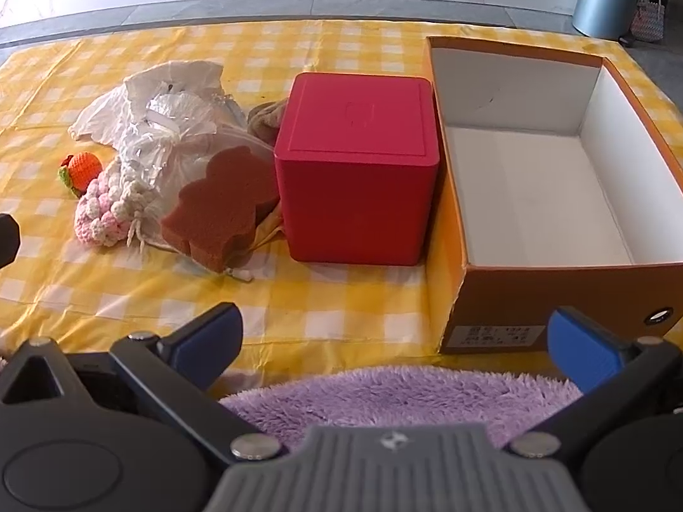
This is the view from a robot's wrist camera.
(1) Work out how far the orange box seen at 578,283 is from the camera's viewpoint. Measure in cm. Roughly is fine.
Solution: 28 cm
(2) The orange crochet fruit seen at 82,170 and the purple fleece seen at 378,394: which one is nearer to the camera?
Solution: The purple fleece
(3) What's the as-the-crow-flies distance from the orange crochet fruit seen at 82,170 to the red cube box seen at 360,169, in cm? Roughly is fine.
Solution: 30 cm
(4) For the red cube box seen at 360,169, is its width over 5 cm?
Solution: Yes
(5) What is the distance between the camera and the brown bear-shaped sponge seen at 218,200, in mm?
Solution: 377 mm
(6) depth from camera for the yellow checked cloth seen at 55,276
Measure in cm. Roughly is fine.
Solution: 35 cm
